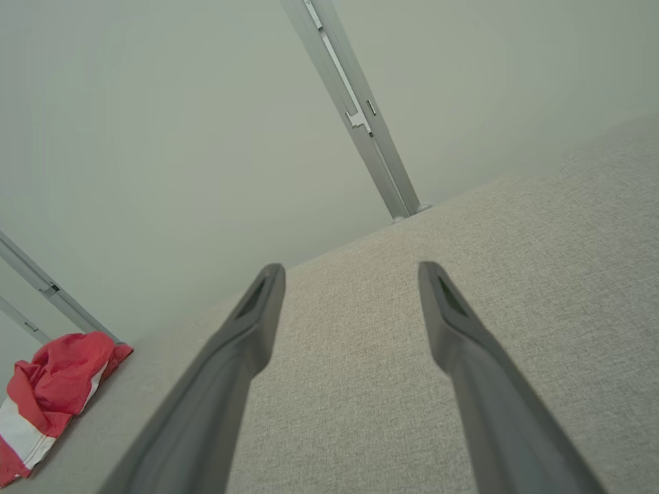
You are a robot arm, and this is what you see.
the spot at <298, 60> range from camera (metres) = 0.657
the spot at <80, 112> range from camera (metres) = 0.748
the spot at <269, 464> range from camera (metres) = 0.255
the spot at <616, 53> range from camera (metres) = 0.591
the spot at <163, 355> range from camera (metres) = 0.511
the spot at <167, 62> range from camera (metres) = 0.681
